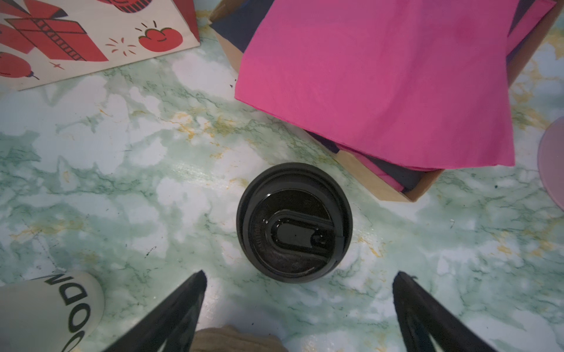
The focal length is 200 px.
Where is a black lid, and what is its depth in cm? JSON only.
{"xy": [294, 218], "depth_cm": 13.7}
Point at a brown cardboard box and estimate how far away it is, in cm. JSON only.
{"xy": [230, 49], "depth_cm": 16.2}
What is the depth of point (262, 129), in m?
0.20
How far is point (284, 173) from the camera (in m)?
0.15
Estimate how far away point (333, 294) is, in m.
0.18
